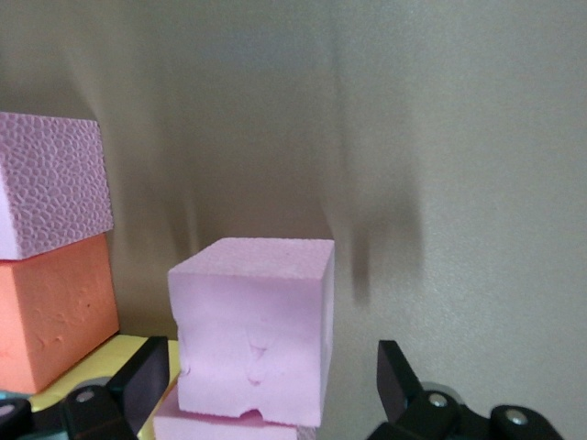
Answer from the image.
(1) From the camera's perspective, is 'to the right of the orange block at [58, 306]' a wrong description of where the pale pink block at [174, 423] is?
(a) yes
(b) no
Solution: (b) no
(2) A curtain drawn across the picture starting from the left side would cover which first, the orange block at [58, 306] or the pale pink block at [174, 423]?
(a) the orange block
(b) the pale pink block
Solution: (a) the orange block
